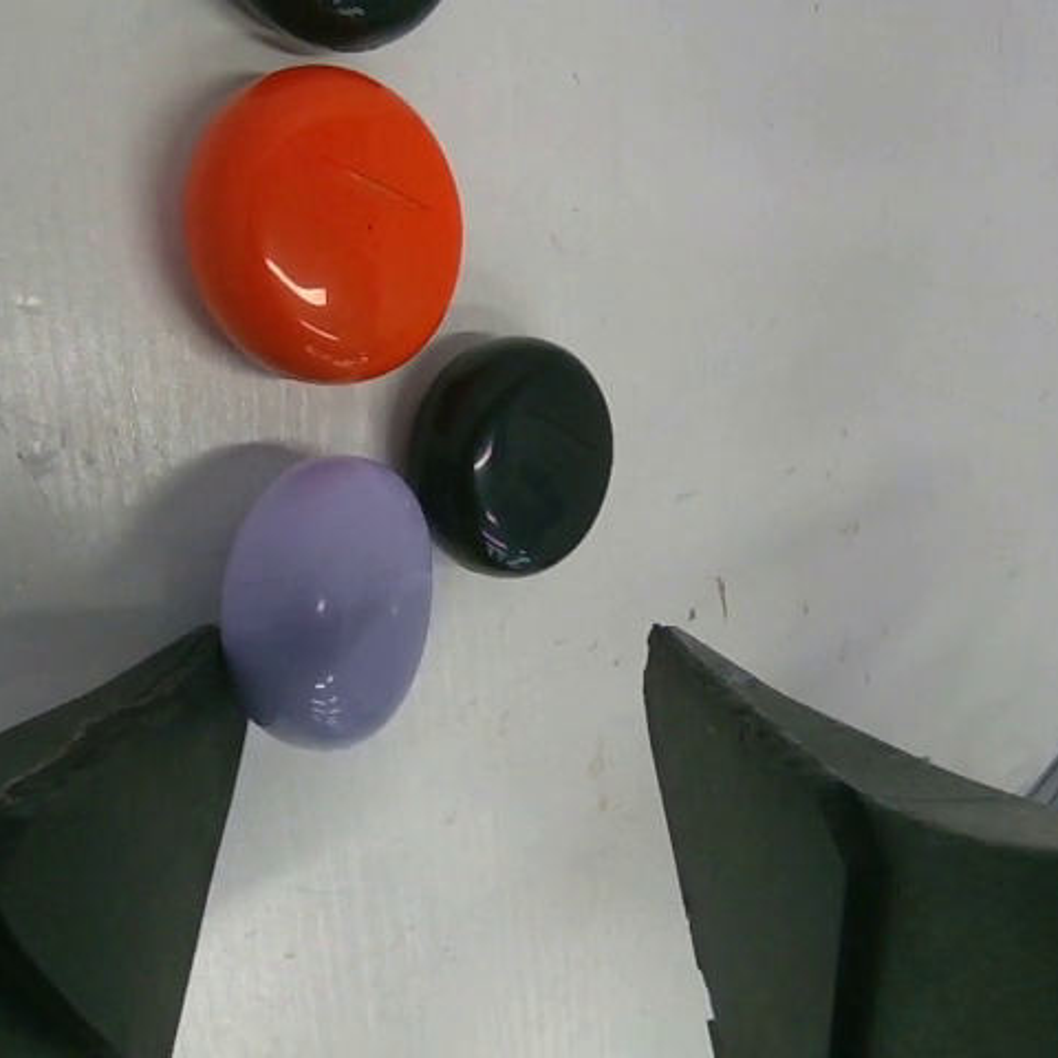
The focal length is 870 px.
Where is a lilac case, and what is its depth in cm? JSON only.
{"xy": [327, 594], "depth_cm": 13.0}
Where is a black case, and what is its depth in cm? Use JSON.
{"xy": [508, 455], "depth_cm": 16.5}
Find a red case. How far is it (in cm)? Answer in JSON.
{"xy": [322, 219], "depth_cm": 13.1}
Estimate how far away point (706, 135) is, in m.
0.223
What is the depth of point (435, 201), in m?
0.145
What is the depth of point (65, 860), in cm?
8.2
